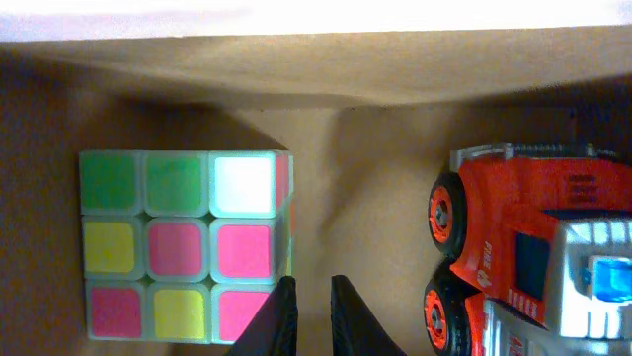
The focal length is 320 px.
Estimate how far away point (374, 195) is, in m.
0.147
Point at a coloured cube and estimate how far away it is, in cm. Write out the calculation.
Position in the image: (113, 245)
Edge pixels: (84, 247), (141, 247)
Apparent span = 141 - 84 = 57 px
Actual span ≈ 1.9 cm
Distance = focal length * actual span / apparent span = 320 * 1.9 / 57 = 10.7 cm
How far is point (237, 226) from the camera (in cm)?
10.5
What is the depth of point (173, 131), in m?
0.149
